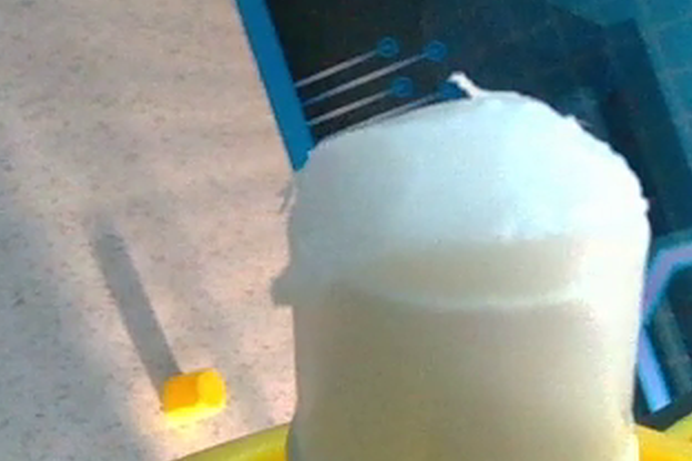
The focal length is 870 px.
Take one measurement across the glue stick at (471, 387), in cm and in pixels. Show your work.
True span ≈ 2.1 cm
Endpoints: (298, 387), (633, 387)
Span in the image = 633 - 298 = 335 px
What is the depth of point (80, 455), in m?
0.414
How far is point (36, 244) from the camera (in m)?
0.434
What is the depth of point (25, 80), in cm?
46.5
